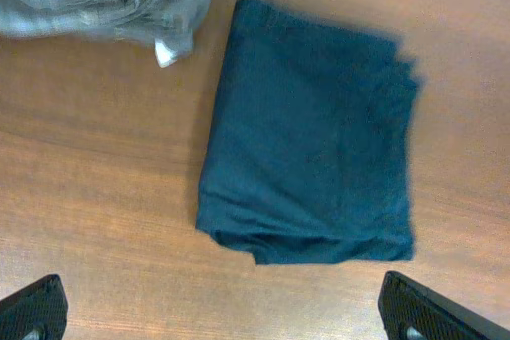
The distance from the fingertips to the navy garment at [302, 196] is 11in.
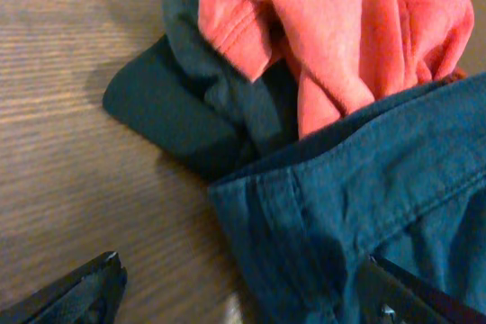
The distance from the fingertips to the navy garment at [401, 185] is 3in.
